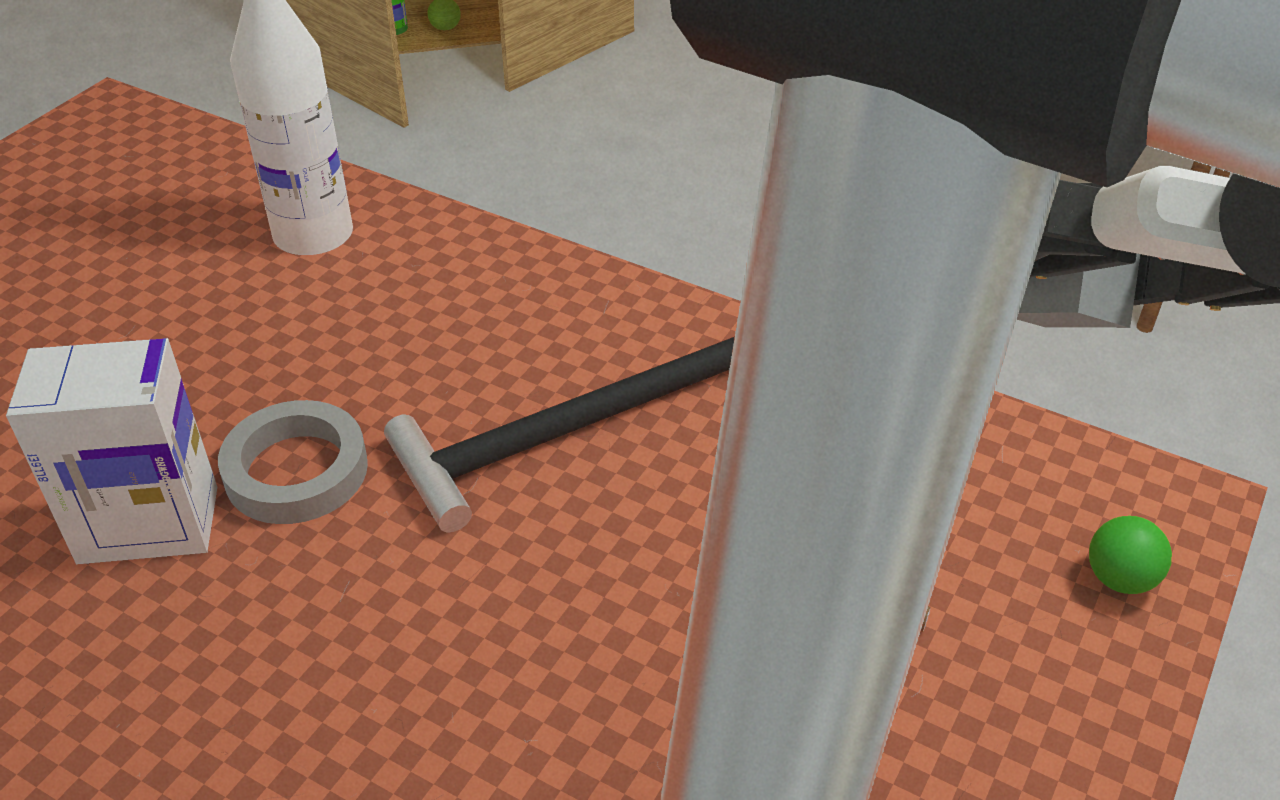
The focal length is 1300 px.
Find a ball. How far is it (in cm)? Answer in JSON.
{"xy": [1130, 554], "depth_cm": 89.8}
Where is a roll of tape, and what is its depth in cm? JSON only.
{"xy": [304, 494], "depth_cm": 97.0}
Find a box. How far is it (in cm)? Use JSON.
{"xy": [115, 449], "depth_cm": 87.7}
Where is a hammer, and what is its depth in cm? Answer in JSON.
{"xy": [535, 430], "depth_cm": 102.2}
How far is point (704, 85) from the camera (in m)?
2.864
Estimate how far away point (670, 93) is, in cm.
284.0
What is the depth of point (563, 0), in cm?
281.8
